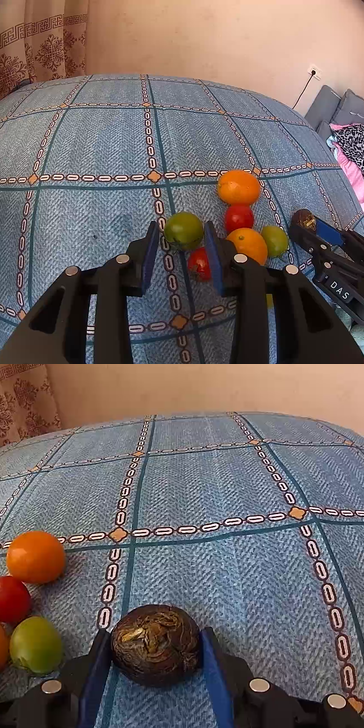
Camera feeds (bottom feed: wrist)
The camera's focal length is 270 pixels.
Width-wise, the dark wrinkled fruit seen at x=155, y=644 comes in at 37 mm.
